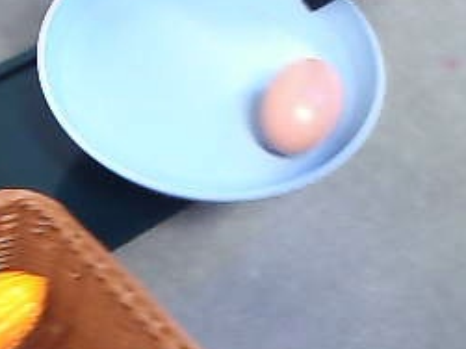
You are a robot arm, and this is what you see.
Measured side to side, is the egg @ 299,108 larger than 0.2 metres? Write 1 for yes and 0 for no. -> 0
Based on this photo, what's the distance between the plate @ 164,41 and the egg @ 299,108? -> 0.116 metres
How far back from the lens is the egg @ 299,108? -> 0.534 metres
